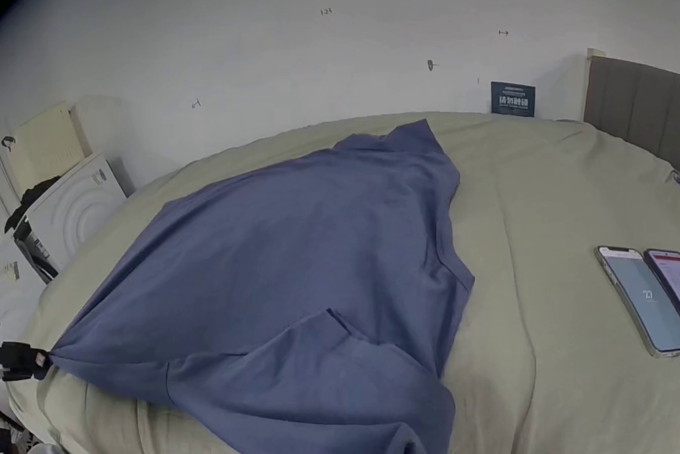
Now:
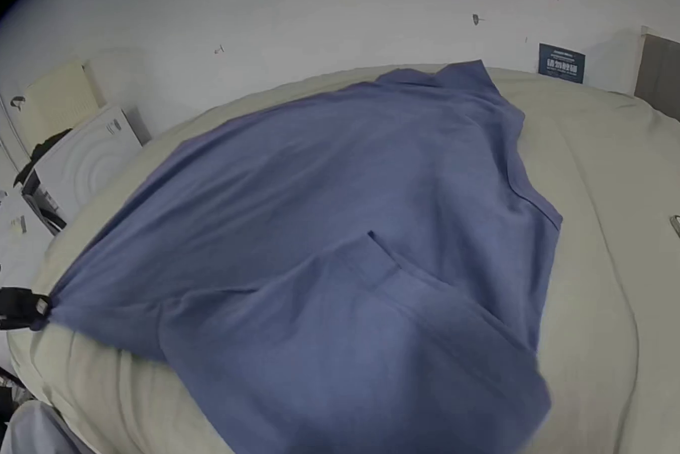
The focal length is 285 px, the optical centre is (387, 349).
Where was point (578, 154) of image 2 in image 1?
[506, 205]
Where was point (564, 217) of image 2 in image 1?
[476, 278]
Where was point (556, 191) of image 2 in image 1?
[477, 249]
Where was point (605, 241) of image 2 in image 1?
[516, 289]
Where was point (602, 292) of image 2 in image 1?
[505, 336]
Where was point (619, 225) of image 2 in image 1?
[533, 270]
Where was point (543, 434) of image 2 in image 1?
[449, 448]
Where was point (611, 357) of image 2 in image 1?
[508, 387]
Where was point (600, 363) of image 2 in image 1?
[497, 393]
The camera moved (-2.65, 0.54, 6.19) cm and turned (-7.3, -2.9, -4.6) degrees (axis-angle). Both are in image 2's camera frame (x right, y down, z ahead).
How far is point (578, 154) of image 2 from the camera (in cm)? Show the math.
Same point in image 1: (506, 205)
Lens distortion: too large to triangulate
Depth ≈ 21.3 cm
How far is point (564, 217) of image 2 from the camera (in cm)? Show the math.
Same point in image 1: (476, 278)
Lens distortion: too large to triangulate
Depth ≈ 16.8 cm
